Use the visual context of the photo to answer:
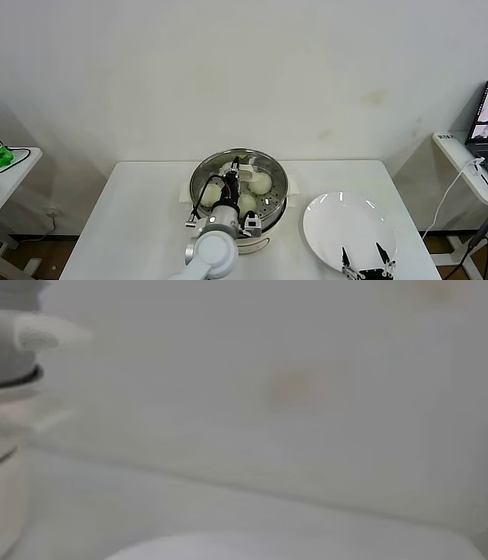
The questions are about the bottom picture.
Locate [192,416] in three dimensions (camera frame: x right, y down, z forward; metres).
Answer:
(-0.065, -0.004, 0.685)

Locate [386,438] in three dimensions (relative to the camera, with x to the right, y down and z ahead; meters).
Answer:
(0.188, 0.024, 0.673)

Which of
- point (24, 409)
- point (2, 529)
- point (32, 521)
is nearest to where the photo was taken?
point (24, 409)

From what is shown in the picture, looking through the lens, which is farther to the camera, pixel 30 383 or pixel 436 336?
pixel 436 336

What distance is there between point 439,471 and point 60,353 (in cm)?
51.9

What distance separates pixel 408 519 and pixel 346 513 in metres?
0.092

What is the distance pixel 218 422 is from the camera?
68.5 centimetres

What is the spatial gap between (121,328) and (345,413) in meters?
0.304

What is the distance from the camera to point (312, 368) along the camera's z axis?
26.20 inches

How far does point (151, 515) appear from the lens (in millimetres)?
560

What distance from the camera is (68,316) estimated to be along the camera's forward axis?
0.679 metres

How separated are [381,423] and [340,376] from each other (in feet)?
0.271

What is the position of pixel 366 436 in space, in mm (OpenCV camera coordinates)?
(161, 22, 675)

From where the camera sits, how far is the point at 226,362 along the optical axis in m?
0.672

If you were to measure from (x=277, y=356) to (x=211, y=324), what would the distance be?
92 millimetres

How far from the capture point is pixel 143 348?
67.5 cm

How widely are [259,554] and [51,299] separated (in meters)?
0.427

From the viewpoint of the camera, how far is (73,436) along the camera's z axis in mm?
701

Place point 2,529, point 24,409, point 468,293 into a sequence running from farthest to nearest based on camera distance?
point 468,293 > point 2,529 > point 24,409

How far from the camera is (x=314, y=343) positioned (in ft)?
2.166

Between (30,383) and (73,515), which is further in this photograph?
(73,515)

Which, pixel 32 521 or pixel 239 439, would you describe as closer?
pixel 32 521

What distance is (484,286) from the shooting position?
63.4 cm
